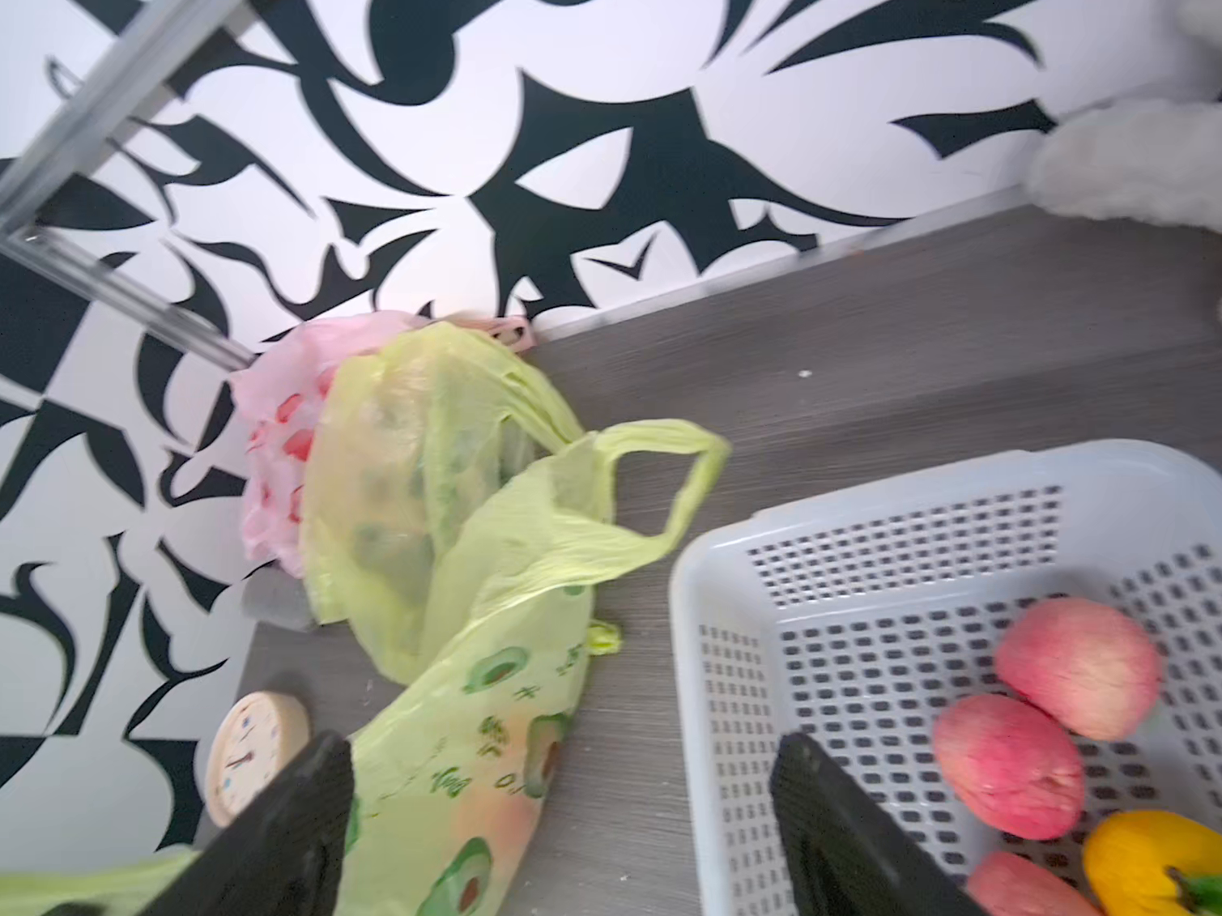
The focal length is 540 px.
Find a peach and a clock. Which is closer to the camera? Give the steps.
Peach: pixel (1077, 657), depth ≈ 27.6 cm
Clock: pixel (261, 734), depth ≈ 61.0 cm
Depths: 27.6 < 61.0
Closer to the camera: peach
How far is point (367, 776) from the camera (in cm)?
26.3
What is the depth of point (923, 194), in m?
0.48
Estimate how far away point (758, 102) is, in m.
0.43
